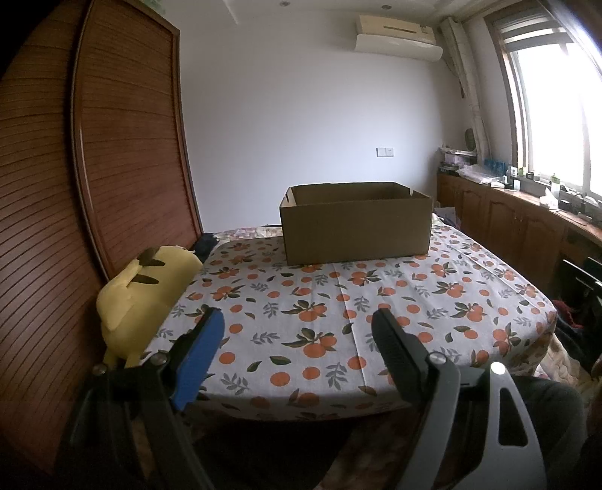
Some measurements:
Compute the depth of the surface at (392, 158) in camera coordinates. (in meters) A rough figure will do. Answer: Approx. 1.98 meters
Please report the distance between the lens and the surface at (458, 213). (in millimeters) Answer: Approx. 1750 millimeters
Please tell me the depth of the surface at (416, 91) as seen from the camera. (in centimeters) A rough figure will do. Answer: Approx. 167 centimeters
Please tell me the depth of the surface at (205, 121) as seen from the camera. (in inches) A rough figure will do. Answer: Approx. 73 inches
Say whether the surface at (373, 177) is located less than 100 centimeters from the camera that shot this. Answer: No
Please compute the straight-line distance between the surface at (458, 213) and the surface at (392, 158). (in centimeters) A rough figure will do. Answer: Approx. 82 centimeters
